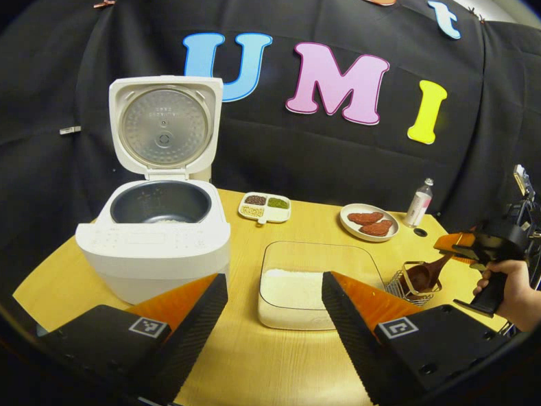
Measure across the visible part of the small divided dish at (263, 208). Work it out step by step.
Physical size: about 16.4 cm
Opposite edges: (238, 206), (290, 211)
Size in pixels = sqrt((290 - 238)^2 + (211 - 206)^2) = 52 px
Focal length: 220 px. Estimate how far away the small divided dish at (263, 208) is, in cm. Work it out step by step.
Distance = focal length * physical size / size in pixels = 220 * 16.4 / 52 = 69.4 cm
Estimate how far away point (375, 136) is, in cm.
72.6
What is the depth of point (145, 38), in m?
0.598
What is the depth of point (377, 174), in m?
0.780
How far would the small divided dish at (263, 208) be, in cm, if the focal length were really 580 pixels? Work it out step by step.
Distance = focal length * physical size / size in pixels = 580 * 16.4 / 52 = 182.9 cm
